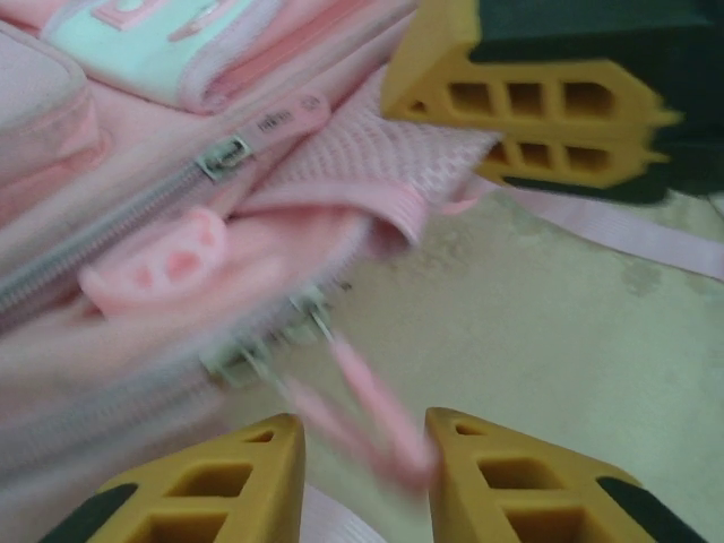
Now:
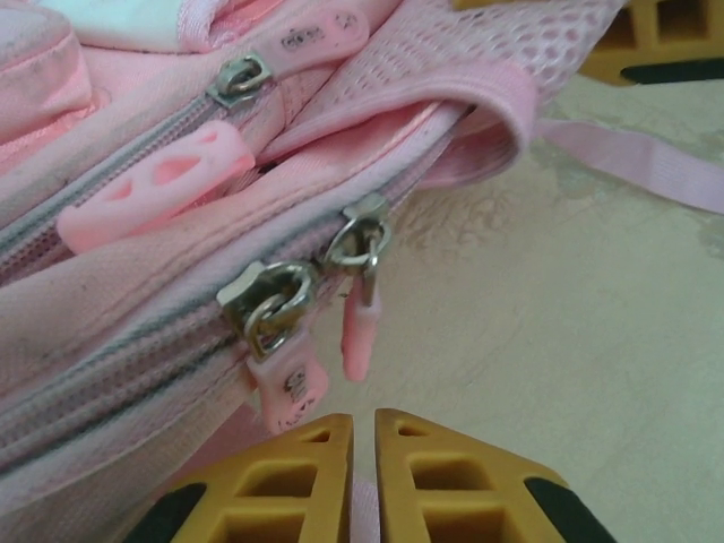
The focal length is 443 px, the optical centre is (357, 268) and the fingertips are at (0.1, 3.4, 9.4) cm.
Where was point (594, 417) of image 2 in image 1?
[523, 420]
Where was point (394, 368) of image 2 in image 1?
[366, 370]
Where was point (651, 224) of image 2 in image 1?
[584, 262]
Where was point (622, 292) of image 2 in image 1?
[556, 318]
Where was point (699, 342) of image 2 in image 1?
[611, 363]
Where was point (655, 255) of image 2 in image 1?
[585, 289]
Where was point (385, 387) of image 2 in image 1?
[358, 386]
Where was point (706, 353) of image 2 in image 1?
[615, 372]
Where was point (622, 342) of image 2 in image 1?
[551, 360]
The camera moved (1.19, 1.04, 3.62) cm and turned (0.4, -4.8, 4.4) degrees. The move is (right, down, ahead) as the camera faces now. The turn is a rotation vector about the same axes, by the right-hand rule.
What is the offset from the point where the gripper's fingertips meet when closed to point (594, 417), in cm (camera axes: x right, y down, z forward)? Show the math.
In image 1: (523, 420)
Lens distortion: small
Without the rotation = (523, 420) rotated by (-0.4, 4.8, -4.4) degrees = (579, 414)
Disparity in x = 579 − 594 = -15 px
Pixels from centre = 579 − 357 = 222 px
Depth = (focal length × move right − pixels from centre × move ahead) / disparity = (443 × 1.19 − 222 × 3.62) / (-15) = (527.17 − 803.64) / (-15) = -276.47 / (-15) = 18.4 cm
Right of the camera = (x − centre x) × depth / focal length = (594 − 357) × 18.4 / 443 = 9.8 cm
Down from the camera = (y − centre y) × depth / focal length = (417 − 268) × 18.4 / 443 = 6.2 cm
Offset = (right, down, depth) − fingertips = (9.8, 6.2, 18.4) − (0.1, 3.4, 9.4) = (9.7, 2.8, 9.0) cm
Would closing now pinch that exact spot? no
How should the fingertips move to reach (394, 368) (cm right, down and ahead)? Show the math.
In image 1: (366, 370)
Lens distortion: small
Without the rotation = (366, 370) rotated by (-0.4, 4.8, -4.4) degrees = (411, 371)
Disparity in x = 411 − 394 = 17 px
Pixels from centre = 411 − 357 = 54 px
Depth = (focal length × move right − pixels from centre × move ahead) / disparity = (443 × 1.19 − 54 × 3.62) / 17 = (527.17 − 195.48) / 17 = 331.69 / 17 = 19.5 cm
Right of the camera = (x − centre x) × depth / focal length = (394 − 357) × 19.5 / 443 = 1.6 cm
Down from the camera = (y − centre y) × depth / focal length = (368 − 268) × 19.5 / 443 = 4.4 cm
Offset = (right, down, depth) − fingertips = (1.6, 4.4, 19.5) − (0.1, 3.4, 9.4) = (1.5, 1.0, 10.1) cm
Would closing now pinch that exact spot? no
